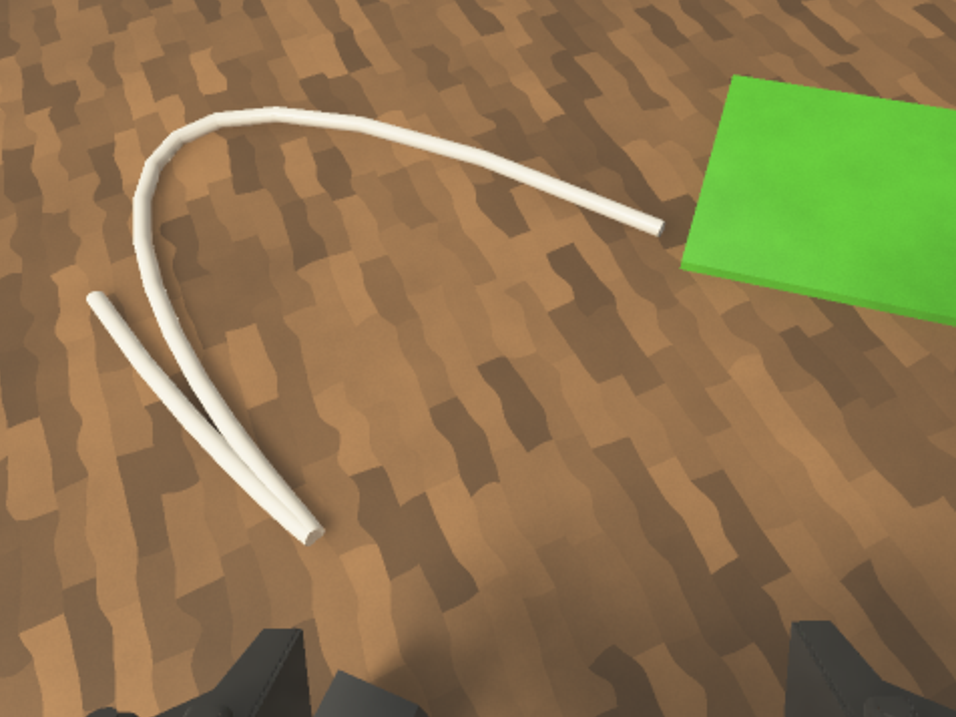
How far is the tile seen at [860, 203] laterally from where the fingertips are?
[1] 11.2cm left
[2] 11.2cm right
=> 2
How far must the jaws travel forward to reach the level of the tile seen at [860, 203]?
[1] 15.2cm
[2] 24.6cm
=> 1
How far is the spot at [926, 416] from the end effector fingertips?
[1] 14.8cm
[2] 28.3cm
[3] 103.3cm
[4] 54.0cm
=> 1
